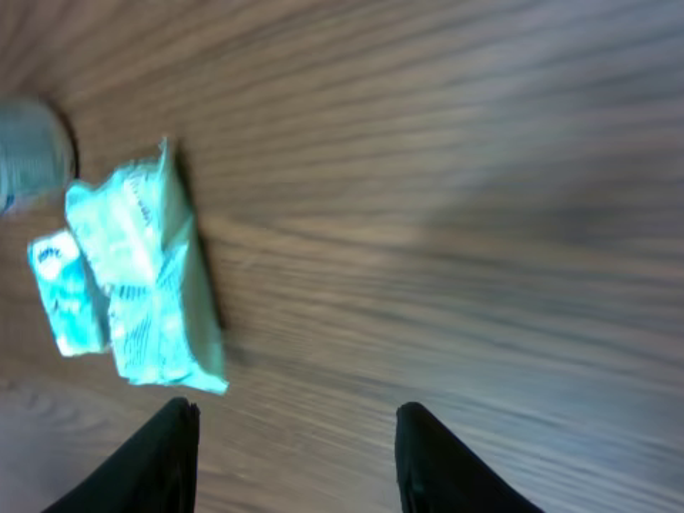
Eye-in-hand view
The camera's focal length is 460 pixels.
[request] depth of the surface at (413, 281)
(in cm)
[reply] Roughly 19.3cm from the viewpoint.
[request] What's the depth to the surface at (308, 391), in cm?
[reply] I'd estimate 23.3cm.
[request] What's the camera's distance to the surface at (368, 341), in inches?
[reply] 8.3in.
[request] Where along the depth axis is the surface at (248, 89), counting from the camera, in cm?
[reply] The depth is 20.3cm.
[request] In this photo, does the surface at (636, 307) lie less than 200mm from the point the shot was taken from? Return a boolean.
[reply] true
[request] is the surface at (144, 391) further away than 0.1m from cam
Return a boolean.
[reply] true
